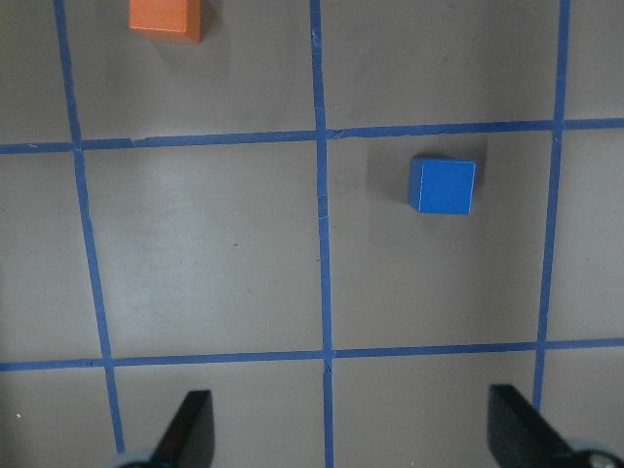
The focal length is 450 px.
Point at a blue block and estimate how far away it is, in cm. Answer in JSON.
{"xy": [441, 182], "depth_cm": 41.4}
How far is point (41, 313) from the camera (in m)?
0.490
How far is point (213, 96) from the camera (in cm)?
44.4
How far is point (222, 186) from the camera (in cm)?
46.4
